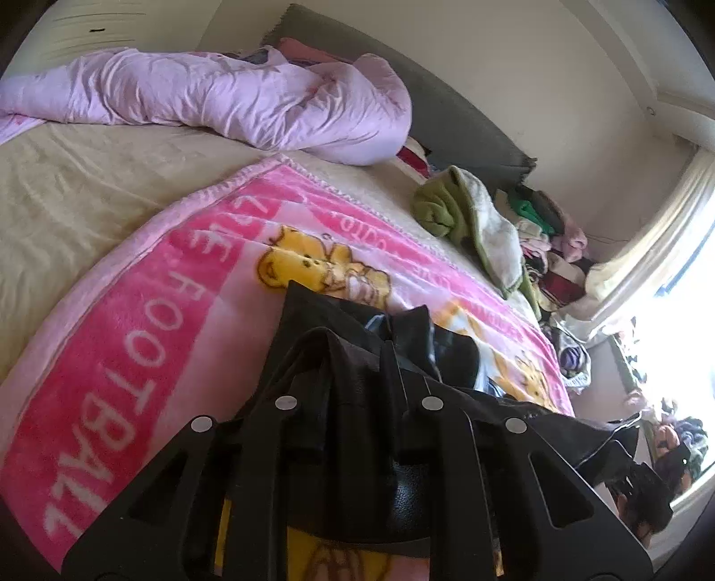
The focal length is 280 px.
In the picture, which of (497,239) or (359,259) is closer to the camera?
(359,259)

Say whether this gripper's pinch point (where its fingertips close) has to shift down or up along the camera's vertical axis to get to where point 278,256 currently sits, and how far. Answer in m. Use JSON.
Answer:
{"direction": "up", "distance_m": 0.069}

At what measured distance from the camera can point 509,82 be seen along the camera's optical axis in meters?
1.420

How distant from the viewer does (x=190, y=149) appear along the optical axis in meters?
0.428

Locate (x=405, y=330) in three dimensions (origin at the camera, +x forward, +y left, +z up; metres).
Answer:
(0.350, -0.062, -0.059)

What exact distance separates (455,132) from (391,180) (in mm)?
1010

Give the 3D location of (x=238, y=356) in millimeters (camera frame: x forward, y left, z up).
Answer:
(228, 107, -66)

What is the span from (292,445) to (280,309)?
9.58 inches

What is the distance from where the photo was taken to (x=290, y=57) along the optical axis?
49.54 inches

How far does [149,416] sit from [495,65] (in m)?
2.418

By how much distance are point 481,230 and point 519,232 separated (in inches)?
33.62

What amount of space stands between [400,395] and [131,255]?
29.3 cm

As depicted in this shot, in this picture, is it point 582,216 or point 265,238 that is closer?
point 265,238

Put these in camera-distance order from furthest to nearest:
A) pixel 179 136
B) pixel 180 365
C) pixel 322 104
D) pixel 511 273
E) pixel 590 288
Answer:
1. pixel 590 288
2. pixel 511 273
3. pixel 322 104
4. pixel 179 136
5. pixel 180 365

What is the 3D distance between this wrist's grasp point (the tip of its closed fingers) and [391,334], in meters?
0.210

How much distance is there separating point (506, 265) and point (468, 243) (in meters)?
0.157

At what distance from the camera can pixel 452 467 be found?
0.053 m

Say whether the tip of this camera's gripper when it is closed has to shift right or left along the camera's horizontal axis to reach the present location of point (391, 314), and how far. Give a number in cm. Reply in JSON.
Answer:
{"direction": "right", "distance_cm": 4.9}

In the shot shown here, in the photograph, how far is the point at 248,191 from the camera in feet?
1.307

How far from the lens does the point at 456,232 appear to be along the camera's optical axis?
2.782ft

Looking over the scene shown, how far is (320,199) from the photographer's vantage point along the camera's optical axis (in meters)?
0.506

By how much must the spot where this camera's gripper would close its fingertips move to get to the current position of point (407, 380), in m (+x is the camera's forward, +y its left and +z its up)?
(-0.035, -0.019, 0.000)

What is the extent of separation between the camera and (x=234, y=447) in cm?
6.3

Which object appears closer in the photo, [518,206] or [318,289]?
[318,289]

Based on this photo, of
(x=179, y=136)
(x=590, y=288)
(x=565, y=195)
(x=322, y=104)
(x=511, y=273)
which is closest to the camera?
(x=179, y=136)

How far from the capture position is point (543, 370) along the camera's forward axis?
0.647 meters

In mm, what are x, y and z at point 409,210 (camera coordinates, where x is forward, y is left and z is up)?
(868, -171, 241)
